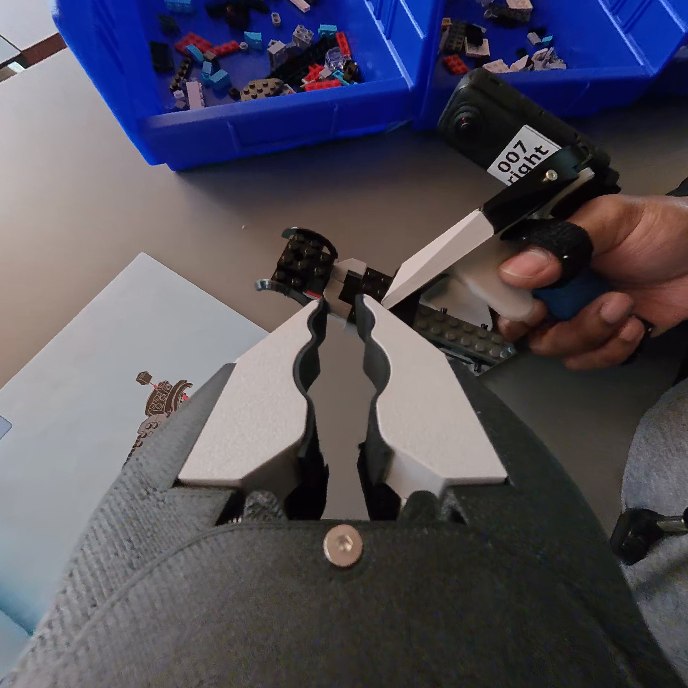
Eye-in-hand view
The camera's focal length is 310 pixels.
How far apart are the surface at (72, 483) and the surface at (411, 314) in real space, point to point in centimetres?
21.5 cm.

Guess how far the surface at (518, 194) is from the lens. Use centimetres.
14.7 cm.

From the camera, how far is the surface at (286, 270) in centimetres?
14.4 cm.

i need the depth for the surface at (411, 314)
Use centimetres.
15.7 cm.

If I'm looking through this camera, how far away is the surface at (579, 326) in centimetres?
17.5 cm.

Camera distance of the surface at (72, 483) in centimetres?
18.2 cm.

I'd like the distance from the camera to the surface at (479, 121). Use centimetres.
20.6 cm.

